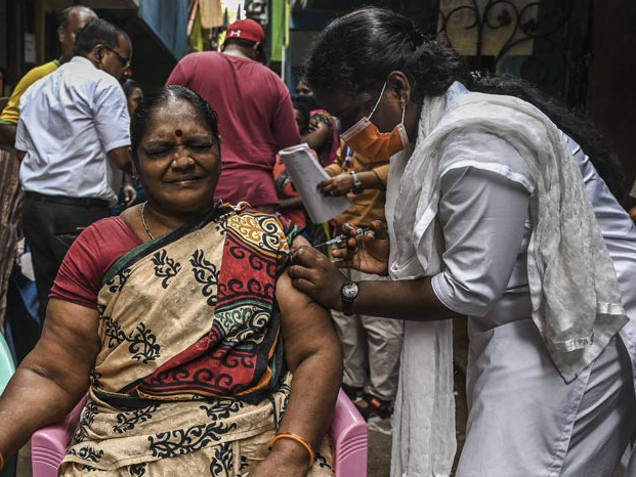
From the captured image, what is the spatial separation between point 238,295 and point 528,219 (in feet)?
2.42

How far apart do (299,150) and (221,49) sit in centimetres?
102

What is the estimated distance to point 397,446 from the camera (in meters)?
1.81

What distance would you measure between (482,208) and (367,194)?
224cm

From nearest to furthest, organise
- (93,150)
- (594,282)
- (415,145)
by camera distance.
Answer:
(594,282)
(415,145)
(93,150)

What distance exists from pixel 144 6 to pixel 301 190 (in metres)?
5.66

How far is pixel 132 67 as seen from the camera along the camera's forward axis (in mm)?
12920

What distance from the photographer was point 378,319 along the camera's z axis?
3795mm

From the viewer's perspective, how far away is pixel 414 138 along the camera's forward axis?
1823 millimetres

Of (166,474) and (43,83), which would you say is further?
(43,83)

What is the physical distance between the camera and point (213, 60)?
350 cm

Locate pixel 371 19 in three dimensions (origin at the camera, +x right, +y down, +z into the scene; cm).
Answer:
(13, -53, 169)

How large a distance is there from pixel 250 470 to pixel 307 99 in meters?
4.02

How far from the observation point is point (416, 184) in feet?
5.16

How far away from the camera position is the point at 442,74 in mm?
1725

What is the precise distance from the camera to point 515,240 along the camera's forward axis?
4.76ft

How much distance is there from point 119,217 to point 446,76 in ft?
3.08

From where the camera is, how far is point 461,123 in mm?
1471

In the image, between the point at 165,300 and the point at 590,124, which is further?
the point at 590,124

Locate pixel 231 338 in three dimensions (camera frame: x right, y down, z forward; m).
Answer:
(-0.22, 0.25, 1.77)

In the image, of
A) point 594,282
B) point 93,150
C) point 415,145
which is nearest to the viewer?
point 594,282

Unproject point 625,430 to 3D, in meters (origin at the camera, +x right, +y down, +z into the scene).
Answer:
(0.73, 0.46, 1.67)

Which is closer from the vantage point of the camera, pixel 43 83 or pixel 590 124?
pixel 590 124
